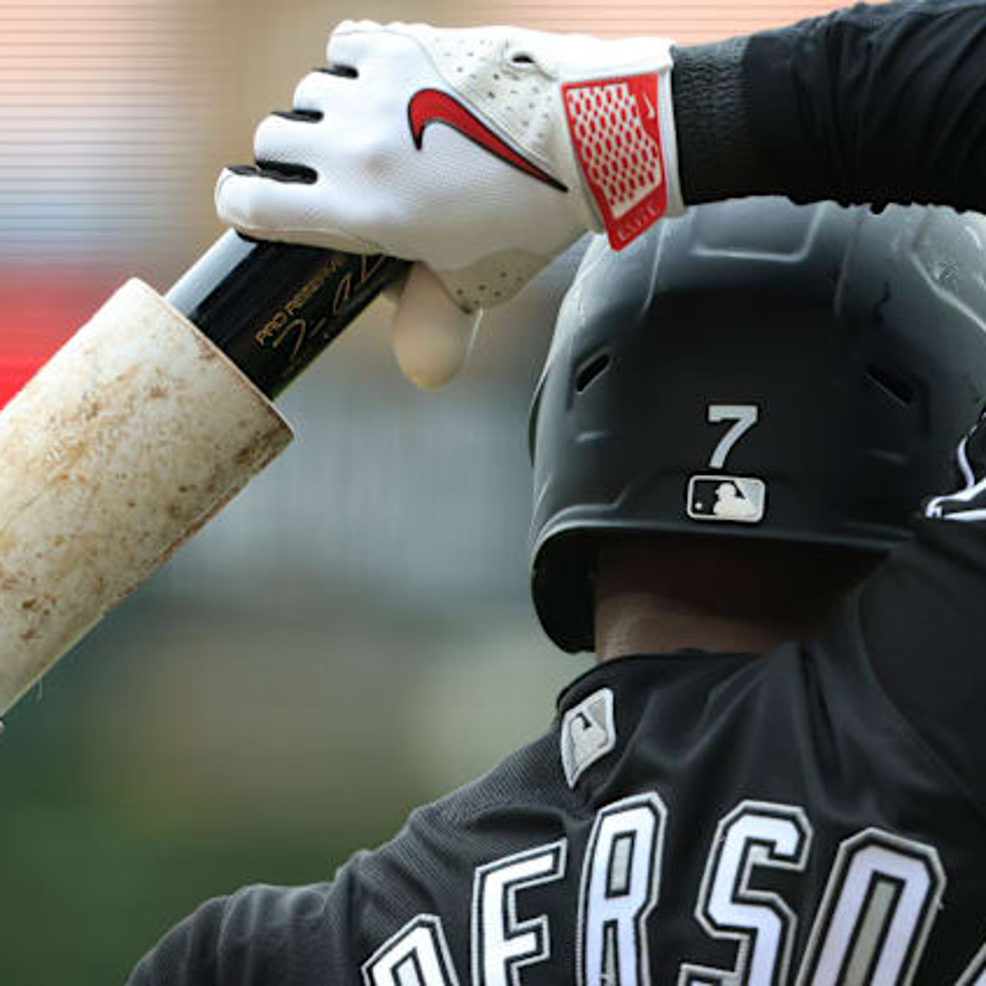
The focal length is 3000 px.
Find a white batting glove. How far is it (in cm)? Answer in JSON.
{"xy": [462, 157], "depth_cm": 125.6}
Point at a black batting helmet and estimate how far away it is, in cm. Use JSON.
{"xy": [761, 381], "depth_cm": 133.0}
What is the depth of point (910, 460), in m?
1.35
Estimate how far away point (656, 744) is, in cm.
125.0
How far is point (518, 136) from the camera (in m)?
1.26
